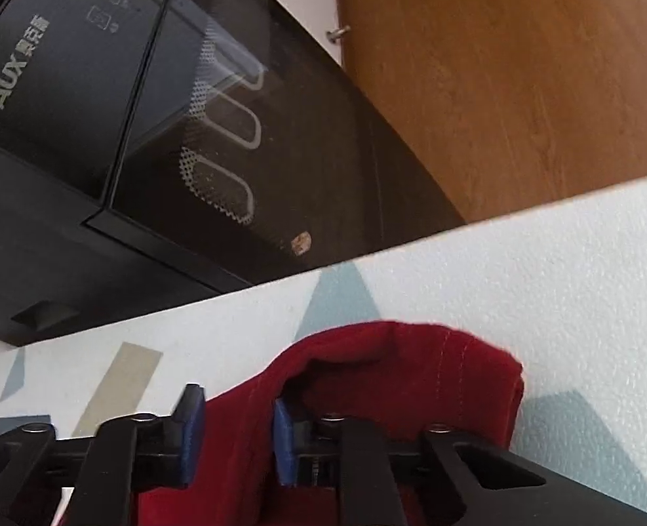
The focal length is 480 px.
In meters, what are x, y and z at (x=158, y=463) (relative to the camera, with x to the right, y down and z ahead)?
(-0.028, 0.035, 0.077)

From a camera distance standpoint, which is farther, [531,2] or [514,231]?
[531,2]

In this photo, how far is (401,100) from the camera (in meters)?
1.158

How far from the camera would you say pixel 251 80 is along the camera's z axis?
299 millimetres

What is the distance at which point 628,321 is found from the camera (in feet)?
0.319

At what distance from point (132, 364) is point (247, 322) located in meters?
0.077

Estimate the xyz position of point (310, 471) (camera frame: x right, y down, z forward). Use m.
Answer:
(-0.001, 0.038, 0.085)

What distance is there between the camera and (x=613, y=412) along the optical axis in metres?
0.092

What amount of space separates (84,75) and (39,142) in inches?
1.64

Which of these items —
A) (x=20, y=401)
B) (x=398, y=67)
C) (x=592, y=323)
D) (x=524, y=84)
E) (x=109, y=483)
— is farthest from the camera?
(x=398, y=67)

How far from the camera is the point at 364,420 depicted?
0.094 meters

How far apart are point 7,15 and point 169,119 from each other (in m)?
0.096

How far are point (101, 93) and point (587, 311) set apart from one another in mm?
205

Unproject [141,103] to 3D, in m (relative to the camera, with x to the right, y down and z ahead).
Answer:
(-0.085, -0.077, 0.214)

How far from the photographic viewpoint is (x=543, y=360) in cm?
10.8

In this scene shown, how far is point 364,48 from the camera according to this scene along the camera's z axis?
1325 millimetres

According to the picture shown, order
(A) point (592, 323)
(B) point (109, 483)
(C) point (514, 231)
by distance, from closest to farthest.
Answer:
1. (B) point (109, 483)
2. (A) point (592, 323)
3. (C) point (514, 231)

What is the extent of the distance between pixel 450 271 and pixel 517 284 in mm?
21

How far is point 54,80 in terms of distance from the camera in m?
0.175

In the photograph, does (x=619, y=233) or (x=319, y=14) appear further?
(x=319, y=14)

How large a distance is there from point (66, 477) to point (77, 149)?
15.3 centimetres

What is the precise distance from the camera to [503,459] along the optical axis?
76 mm

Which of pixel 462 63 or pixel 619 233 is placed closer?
pixel 619 233
